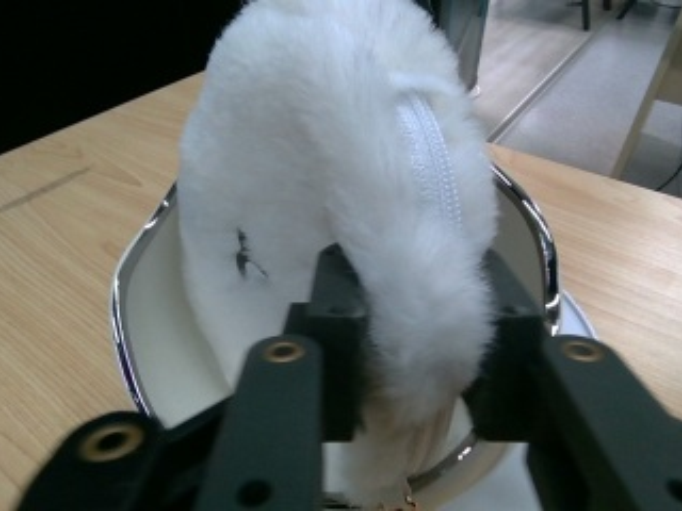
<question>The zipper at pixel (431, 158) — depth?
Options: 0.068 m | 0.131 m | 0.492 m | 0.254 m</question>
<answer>0.068 m</answer>
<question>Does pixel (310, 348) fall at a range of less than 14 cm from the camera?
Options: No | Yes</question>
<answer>Yes</answer>
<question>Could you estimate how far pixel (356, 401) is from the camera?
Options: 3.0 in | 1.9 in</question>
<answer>3.0 in</answer>
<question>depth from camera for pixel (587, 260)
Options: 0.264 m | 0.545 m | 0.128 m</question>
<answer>0.264 m</answer>
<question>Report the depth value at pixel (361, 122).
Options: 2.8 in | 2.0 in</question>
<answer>2.8 in</answer>
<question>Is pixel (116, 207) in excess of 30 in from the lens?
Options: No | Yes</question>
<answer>No</answer>
